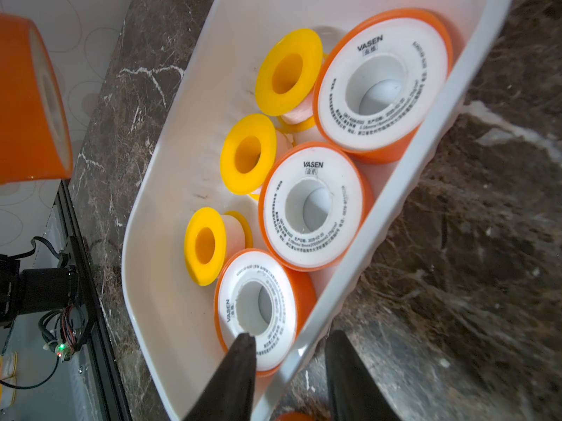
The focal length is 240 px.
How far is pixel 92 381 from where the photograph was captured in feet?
1.11

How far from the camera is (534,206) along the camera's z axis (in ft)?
0.33

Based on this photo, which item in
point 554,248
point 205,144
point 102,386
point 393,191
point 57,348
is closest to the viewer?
point 393,191

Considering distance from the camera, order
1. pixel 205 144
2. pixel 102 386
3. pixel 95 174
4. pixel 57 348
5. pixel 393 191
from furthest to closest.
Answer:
1. pixel 95 174
2. pixel 57 348
3. pixel 102 386
4. pixel 205 144
5. pixel 393 191

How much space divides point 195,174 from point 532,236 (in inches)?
8.37

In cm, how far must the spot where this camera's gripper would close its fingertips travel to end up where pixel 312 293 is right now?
5.6

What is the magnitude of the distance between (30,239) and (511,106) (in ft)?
3.01

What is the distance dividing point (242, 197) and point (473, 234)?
0.529 feet

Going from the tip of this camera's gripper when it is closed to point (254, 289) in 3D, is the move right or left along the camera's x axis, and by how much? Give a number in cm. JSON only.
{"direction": "left", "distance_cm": 2.3}

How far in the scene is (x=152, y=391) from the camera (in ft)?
0.85

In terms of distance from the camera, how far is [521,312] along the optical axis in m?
0.10

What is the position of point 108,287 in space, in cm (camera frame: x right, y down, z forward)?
(-25.2, 10.5, 35.7)

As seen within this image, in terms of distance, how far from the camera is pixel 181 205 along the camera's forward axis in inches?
8.11

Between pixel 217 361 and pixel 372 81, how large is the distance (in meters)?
0.19

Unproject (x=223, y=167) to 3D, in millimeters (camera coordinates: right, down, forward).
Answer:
(-45, -32, 190)

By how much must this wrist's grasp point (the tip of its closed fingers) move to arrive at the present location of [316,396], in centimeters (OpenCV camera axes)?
(1.8, 6.0, 5.4)

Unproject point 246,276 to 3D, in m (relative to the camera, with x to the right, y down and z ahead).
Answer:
(-0.023, 0.042, 0.163)

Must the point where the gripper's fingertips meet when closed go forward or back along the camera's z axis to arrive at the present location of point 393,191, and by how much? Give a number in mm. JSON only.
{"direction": "back", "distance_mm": 21}

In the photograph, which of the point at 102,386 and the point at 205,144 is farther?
the point at 102,386

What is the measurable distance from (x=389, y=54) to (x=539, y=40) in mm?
67

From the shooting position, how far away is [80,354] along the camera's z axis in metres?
0.37

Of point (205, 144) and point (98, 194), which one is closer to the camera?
point (205, 144)

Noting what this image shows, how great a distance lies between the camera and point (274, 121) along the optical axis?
181mm

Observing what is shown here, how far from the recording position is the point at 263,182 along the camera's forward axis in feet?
0.53

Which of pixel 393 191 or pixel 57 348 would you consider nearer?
pixel 393 191

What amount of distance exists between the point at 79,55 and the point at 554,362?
30.10 inches

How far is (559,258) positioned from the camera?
94 millimetres
